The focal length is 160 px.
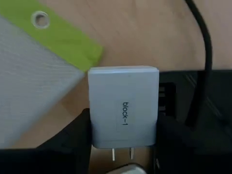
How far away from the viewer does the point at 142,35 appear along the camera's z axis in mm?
131

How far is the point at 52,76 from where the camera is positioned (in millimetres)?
129

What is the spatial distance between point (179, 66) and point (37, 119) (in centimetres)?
12.9

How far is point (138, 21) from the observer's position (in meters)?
0.129

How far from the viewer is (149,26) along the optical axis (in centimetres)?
13.0

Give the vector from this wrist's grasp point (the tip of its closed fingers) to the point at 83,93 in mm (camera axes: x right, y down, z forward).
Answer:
(-31, -13, 23)

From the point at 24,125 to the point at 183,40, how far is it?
6.03 inches

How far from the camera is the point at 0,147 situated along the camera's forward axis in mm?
132

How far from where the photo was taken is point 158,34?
0.132 m

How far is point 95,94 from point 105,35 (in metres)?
0.066

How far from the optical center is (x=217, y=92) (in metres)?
0.133

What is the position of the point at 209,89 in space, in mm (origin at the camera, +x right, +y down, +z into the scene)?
(76, 2, 132)

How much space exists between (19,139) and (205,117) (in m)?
0.160

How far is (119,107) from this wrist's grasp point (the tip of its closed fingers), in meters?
0.029

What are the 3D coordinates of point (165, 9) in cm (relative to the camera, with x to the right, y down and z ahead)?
(4.0, -6.3, 13.0)

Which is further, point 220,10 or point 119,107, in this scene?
point 220,10

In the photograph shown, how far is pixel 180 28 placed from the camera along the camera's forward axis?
0.132m

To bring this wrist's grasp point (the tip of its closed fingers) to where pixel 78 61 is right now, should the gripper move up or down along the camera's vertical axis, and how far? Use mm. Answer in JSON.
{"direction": "up", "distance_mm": 40}

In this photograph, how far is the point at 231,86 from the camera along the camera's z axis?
0.443 feet

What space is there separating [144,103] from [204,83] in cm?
7.5

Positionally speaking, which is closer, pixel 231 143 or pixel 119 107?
pixel 119 107

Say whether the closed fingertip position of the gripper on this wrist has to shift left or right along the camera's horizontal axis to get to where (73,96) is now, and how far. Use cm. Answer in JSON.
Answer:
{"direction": "left", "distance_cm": 4.0}

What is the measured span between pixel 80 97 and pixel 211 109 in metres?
0.108

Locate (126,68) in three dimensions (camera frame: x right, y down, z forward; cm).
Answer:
(0.5, -1.0, 8.3)
